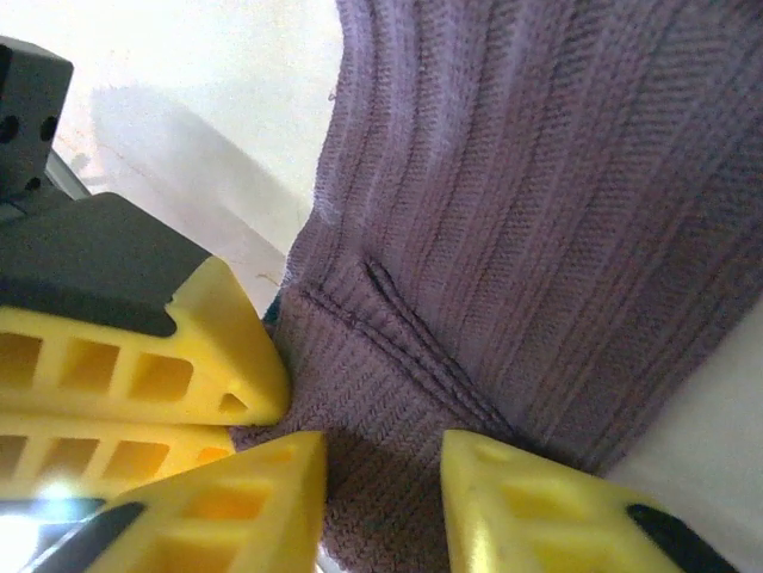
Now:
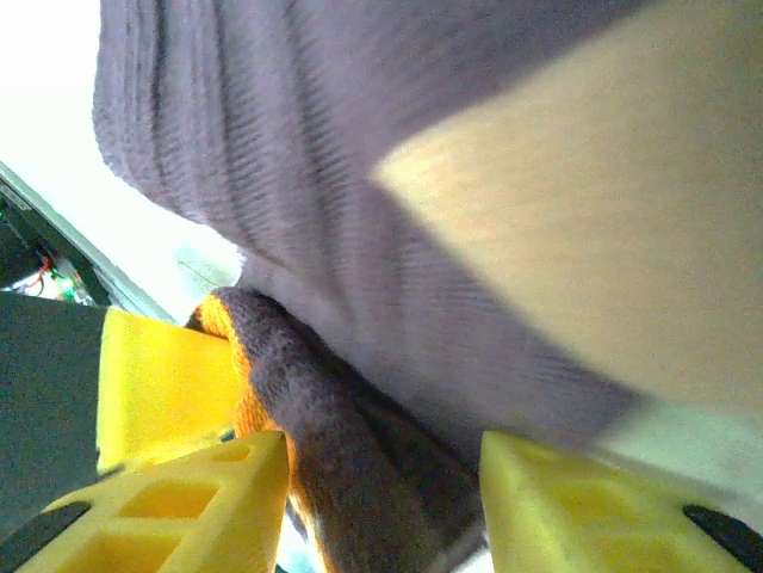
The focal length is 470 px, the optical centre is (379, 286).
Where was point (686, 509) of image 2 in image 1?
on the gripper
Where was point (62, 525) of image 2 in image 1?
on the gripper
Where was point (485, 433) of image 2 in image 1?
on the gripper
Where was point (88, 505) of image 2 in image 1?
on the gripper
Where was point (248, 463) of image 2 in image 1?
on the gripper
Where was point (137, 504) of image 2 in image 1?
on the gripper
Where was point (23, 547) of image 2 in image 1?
on the gripper
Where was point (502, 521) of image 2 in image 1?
on the gripper
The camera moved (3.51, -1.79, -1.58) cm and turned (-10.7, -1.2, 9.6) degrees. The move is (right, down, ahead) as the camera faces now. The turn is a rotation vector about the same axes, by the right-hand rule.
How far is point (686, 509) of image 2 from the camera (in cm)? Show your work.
Match in image 1: it moves with the camera, so can't triangulate
Depth by eye ~ 6.2 cm
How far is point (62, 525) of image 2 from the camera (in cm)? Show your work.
Match in image 1: it moves with the camera, so can't triangulate
Depth by eye ~ 5.9 cm
